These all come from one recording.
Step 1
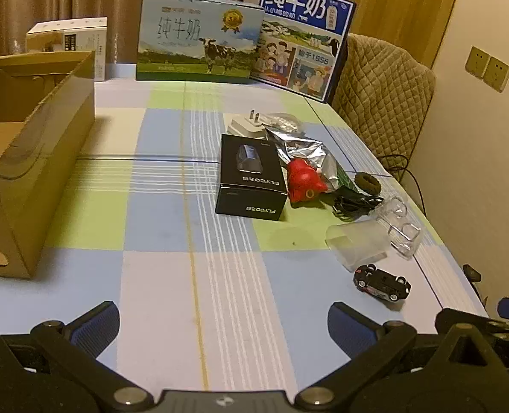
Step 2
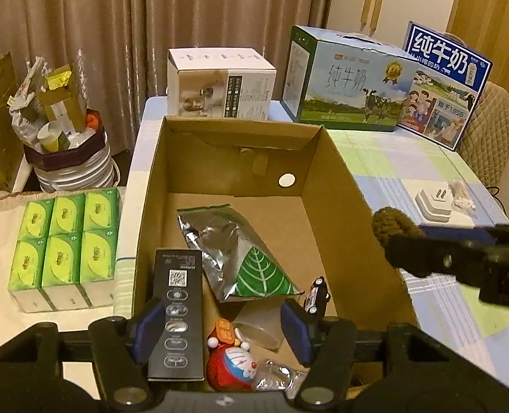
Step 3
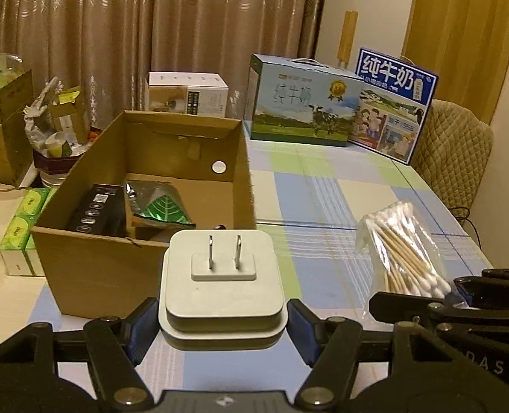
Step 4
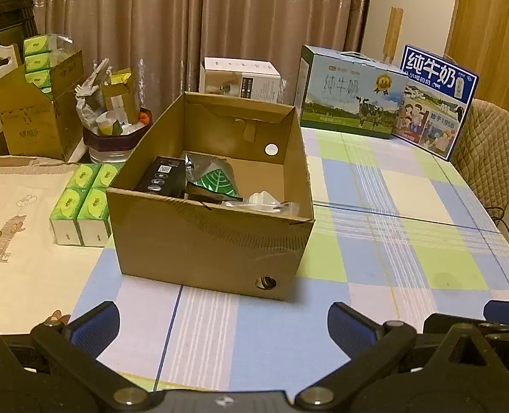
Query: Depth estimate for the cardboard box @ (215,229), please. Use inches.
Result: approx. 12.4 in
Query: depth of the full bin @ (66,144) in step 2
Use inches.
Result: approx. 34.4 in
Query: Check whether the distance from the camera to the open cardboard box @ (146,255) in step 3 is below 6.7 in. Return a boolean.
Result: false
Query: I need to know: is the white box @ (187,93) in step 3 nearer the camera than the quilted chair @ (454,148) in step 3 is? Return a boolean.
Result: true
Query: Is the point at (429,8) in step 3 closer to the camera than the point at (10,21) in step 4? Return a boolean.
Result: true
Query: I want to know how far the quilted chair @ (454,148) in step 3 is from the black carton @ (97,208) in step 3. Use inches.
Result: approx. 42.6 in
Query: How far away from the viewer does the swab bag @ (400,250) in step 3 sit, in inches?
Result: approx. 7.1 in
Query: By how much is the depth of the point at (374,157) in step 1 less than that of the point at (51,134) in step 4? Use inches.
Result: 15.3 in
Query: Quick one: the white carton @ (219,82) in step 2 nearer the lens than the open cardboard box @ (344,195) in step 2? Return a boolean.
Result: false
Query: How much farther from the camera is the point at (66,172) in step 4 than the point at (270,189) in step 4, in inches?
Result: approx. 16.0 in
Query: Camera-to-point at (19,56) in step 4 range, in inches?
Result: approx. 42.8 in
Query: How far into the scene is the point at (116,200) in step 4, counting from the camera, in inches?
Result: approx. 11.9 in
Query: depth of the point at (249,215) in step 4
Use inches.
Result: approx. 11.8 in
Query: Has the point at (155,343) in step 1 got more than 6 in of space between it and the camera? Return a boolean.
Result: true
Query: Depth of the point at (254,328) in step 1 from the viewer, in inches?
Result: approx. 10.7 in
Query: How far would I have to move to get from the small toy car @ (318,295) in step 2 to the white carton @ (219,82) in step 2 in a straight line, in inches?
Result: approx. 15.4 in
